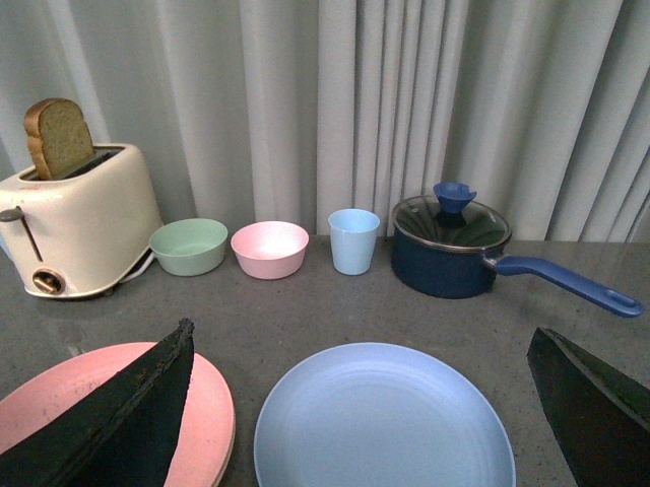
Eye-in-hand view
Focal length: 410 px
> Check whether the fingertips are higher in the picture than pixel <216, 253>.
No.
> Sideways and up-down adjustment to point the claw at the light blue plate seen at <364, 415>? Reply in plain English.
It needs 2.9 centimetres to the right and 27.0 centimetres down.
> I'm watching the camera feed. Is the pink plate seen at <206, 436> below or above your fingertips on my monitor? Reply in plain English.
The pink plate seen at <206, 436> appears below the fingertips in the picture.
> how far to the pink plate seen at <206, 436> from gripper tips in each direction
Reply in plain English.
Move 11.6 centimetres to the left, 26.0 centimetres down and 15.3 centimetres forward.
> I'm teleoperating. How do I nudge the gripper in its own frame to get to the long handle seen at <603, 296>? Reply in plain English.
Measured from the fingertips in gripper coordinates, the long handle seen at <603, 296> lies 28.3 centimetres to the right, 18.4 centimetres down and 26.3 centimetres forward.
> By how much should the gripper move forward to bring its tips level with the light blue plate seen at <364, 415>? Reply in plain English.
That'd be 18.5 centimetres.
